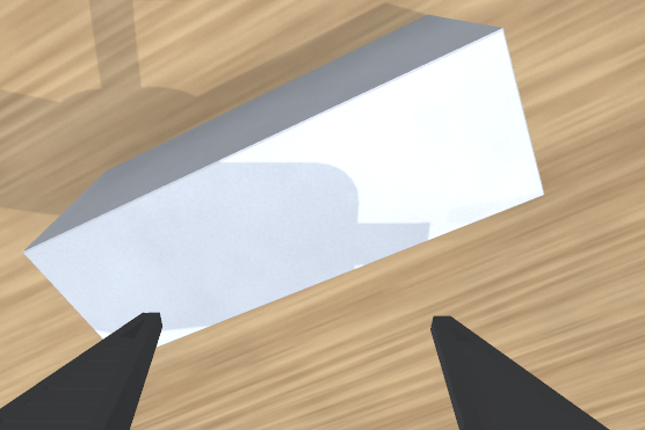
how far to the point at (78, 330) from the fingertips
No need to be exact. 179 millimetres.
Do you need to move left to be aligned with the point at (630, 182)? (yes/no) No.
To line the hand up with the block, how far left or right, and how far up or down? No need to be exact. Right: 1 millimetre / up: 18 millimetres.
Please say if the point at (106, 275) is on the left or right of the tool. Left.
